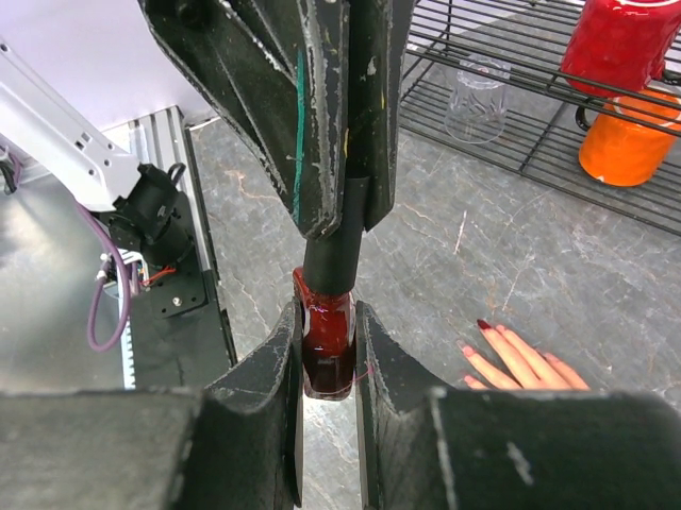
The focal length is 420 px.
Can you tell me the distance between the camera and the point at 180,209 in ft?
1.951

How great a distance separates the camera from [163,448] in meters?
0.031

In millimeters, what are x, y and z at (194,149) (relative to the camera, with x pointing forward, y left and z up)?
(680, 237, 175)

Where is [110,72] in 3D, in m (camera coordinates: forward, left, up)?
(0.656, 0.364, 0.292)

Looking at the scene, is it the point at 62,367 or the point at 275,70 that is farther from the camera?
the point at 62,367

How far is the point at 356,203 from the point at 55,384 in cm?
55.5

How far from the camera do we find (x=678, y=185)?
1.685 ft

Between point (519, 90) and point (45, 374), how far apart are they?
76.7cm

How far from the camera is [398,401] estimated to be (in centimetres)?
7.3

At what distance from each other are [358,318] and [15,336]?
0.606 m

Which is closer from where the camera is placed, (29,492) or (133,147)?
(29,492)

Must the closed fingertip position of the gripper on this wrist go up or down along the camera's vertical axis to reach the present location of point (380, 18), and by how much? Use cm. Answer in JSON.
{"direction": "up", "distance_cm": 7.5}

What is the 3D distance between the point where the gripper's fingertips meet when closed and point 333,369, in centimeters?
2.5

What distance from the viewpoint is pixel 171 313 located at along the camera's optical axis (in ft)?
1.701

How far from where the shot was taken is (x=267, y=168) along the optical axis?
0.111m

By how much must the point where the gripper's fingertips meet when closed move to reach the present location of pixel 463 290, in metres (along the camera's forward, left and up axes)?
(0.340, -0.149, -0.020)

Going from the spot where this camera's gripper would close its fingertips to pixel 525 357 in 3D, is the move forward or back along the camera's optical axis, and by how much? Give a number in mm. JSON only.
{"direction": "forward", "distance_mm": 270}

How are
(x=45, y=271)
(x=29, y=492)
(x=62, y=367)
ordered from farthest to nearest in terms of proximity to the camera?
(x=45, y=271), (x=62, y=367), (x=29, y=492)

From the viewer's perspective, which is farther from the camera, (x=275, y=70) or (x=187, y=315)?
(x=187, y=315)

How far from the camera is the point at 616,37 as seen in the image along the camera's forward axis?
14.79 inches

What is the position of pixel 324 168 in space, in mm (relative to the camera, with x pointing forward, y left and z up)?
(97, 3, 20)

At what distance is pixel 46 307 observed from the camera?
0.562 metres

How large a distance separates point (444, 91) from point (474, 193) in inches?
7.99

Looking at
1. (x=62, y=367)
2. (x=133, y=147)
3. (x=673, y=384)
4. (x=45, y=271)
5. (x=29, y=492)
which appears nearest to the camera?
(x=29, y=492)

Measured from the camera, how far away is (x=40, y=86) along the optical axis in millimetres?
359

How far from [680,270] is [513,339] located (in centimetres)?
21.6

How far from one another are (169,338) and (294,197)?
464 mm
